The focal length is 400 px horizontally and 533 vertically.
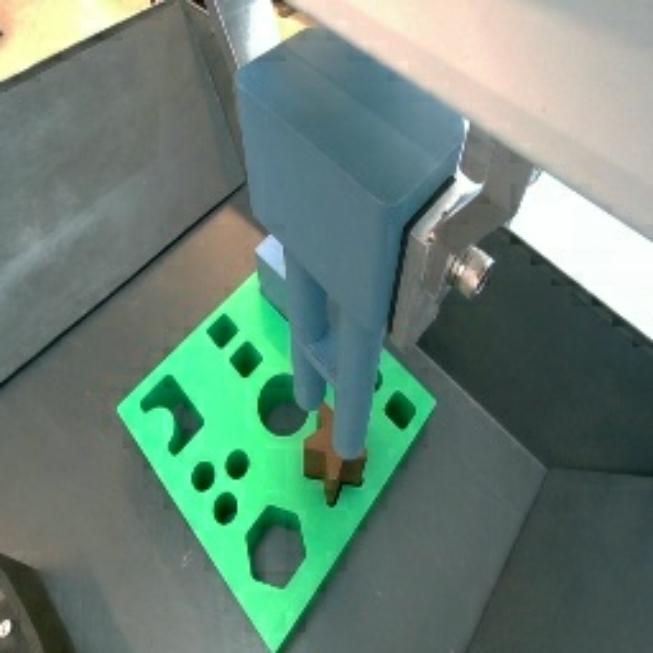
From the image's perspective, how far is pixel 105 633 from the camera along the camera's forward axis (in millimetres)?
353

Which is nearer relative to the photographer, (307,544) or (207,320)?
(307,544)

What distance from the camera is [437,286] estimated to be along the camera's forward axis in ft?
0.393

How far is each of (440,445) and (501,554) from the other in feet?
0.322

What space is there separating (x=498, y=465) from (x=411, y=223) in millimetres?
386

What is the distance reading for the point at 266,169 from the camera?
138mm

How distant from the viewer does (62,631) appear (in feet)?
1.137

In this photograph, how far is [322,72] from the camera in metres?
0.128

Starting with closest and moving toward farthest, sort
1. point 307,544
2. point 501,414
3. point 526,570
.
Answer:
point 307,544 < point 526,570 < point 501,414

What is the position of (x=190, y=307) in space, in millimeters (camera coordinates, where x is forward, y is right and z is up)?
(507, -165, 18)

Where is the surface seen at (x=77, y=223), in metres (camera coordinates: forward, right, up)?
(0.489, -0.299, 0.096)

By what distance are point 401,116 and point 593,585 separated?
0.357 metres

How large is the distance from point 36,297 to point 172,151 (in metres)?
0.218

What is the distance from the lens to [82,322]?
1.616ft

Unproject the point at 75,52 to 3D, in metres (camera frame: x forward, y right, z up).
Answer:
(0.487, -0.302, 0.255)

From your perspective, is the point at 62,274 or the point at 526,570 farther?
the point at 62,274

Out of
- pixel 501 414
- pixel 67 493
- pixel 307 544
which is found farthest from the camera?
pixel 501 414

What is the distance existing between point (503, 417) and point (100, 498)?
1.433 ft

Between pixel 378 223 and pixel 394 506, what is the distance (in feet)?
1.138

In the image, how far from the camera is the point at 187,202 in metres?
0.558

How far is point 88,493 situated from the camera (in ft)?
1.329

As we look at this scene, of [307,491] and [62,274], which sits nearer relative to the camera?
[307,491]

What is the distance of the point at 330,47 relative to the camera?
13.3 cm
